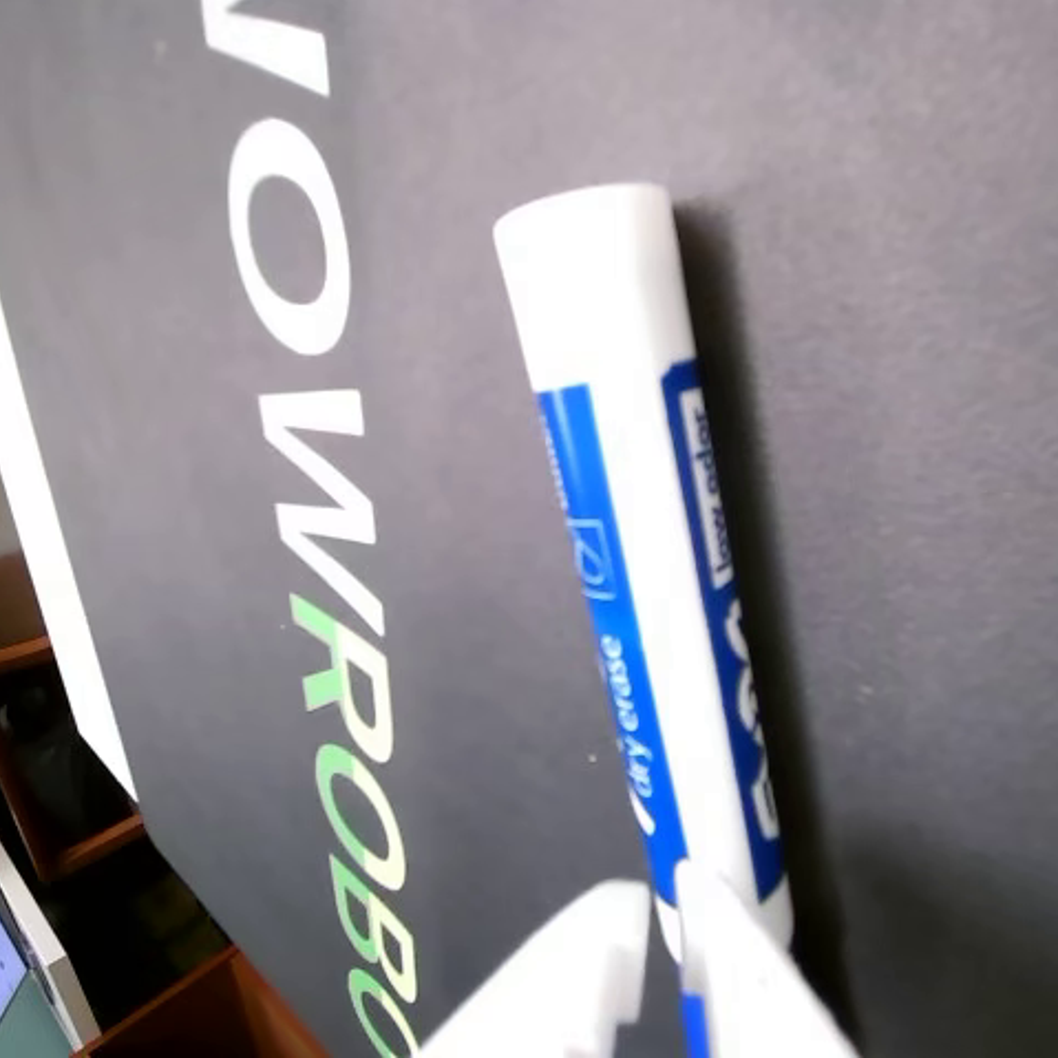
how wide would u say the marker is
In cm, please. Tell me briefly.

Looks like 1.7 cm.

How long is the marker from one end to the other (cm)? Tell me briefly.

7.4 cm or so.

